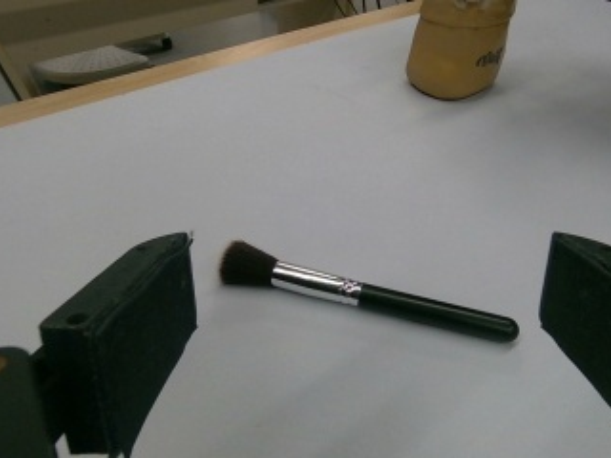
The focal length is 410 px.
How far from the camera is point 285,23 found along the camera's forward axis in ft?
6.67

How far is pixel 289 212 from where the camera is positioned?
0.26 meters

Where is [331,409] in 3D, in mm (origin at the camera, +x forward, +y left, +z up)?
(169, -11, -74)

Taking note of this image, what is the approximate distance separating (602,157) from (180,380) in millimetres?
307

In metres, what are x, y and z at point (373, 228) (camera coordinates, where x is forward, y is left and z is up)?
(0.244, -0.040, 0.001)

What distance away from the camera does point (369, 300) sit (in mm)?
199

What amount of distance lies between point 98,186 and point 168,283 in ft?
0.78

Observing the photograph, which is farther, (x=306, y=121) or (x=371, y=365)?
(x=306, y=121)

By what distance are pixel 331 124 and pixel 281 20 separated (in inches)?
77.60

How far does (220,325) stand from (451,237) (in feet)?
0.45

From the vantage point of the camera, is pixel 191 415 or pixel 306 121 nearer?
pixel 191 415

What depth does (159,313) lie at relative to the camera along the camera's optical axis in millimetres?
79

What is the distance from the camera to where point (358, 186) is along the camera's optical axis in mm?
274

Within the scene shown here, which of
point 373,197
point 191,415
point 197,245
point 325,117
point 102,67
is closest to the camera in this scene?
point 191,415

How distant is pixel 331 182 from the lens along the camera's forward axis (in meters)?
0.28

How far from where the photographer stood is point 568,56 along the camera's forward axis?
0.41m

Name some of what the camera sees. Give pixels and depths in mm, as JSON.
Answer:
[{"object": "cup", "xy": [459, 50], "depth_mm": 320}, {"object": "brush", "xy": [369, 298], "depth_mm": 199}]

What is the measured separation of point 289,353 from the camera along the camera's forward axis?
0.19 meters
